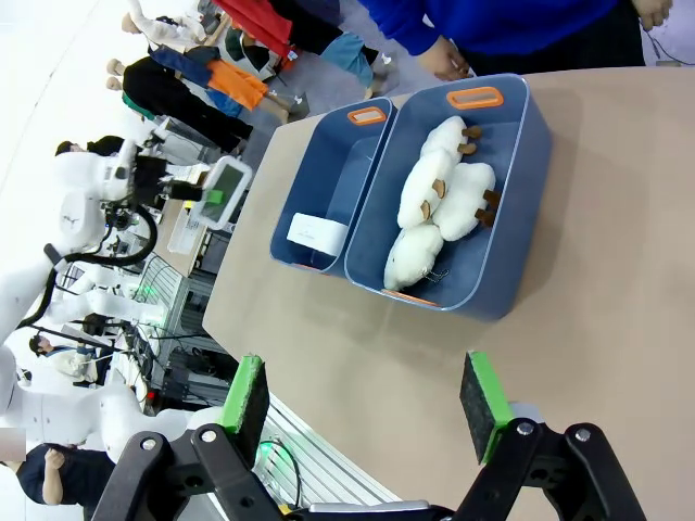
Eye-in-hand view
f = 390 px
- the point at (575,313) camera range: 14.0 in.
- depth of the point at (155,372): 69.6 in.
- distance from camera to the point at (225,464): 3.4 in.
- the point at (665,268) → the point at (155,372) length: 79.2 in.
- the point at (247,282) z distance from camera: 35.3 in.
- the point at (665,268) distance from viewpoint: 11.5 in.
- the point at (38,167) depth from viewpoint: 143.9 in.
